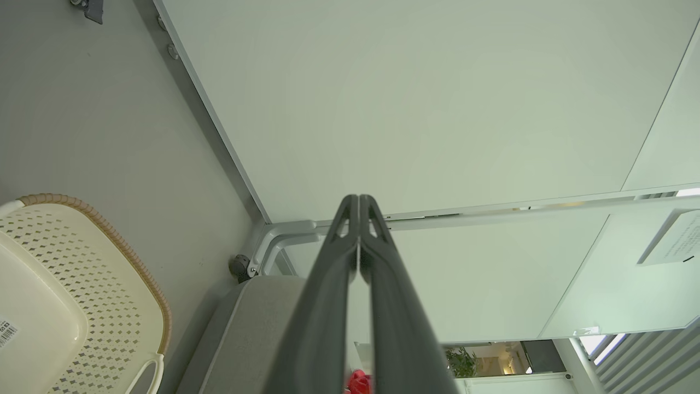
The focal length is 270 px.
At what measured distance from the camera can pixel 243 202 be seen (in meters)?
0.939

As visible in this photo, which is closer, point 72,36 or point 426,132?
point 72,36

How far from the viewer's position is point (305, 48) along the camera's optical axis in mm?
595

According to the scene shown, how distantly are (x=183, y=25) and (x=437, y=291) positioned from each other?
1248 millimetres

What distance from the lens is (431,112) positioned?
676mm

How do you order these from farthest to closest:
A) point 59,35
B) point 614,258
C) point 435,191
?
point 614,258, point 435,191, point 59,35

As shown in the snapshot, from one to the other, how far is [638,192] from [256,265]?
119.7 cm

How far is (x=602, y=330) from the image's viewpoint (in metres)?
1.305

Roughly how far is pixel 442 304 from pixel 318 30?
120.0 cm

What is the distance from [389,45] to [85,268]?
674 millimetres

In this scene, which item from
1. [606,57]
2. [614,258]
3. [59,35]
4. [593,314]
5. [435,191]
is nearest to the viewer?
[59,35]

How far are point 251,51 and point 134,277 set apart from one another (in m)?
0.505

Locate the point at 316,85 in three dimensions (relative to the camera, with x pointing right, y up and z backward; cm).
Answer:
(-8.0, 25.2, -64.7)

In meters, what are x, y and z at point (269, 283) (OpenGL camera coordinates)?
(-0.210, -0.246, -0.702)

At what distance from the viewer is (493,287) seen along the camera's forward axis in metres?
1.123

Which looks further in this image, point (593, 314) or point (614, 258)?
point (593, 314)

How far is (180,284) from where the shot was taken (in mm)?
635

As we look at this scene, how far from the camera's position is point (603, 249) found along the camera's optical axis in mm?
937

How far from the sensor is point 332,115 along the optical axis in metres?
0.693

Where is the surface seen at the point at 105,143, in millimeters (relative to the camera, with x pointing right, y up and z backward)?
(-464, 87, -490)

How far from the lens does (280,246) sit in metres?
0.992

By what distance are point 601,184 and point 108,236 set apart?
3.796 ft

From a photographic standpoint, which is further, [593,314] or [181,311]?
[593,314]
